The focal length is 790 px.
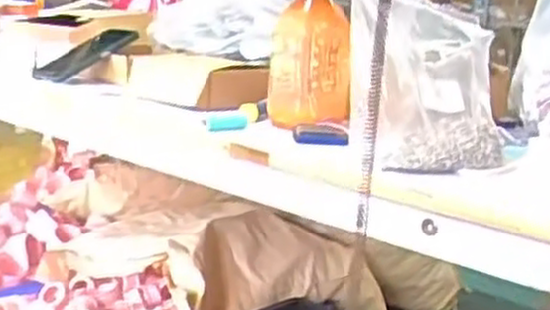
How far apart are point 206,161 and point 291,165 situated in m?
0.111

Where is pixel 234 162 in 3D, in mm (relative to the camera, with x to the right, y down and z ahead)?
(-45, 9, 909)

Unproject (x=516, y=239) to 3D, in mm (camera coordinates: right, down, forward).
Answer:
(202, 71, 650)

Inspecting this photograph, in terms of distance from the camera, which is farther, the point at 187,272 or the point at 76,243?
the point at 76,243

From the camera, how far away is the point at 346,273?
1.535m

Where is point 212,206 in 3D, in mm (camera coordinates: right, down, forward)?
(-133, 111, 1734)

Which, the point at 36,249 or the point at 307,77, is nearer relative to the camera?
the point at 307,77

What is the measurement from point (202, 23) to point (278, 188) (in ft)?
2.225

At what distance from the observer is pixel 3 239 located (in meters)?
1.572

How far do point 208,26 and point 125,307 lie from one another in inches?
20.59

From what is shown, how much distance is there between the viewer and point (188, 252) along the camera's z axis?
1324 mm

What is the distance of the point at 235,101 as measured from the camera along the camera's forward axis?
1.069m

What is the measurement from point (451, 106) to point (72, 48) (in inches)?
28.55

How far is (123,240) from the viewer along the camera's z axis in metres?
1.446

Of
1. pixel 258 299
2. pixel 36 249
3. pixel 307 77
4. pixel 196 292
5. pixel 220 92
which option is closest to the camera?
pixel 307 77

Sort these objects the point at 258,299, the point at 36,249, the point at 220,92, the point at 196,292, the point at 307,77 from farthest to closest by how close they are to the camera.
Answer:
1. the point at 36,249
2. the point at 258,299
3. the point at 196,292
4. the point at 220,92
5. the point at 307,77

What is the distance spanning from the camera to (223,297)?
137.4 cm

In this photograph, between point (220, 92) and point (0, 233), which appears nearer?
point (220, 92)

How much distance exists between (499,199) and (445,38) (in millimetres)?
259

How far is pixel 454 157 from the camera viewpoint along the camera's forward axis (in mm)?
822

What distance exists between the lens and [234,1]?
1517 mm

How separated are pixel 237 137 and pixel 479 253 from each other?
34.6cm

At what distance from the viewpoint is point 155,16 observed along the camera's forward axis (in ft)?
4.926
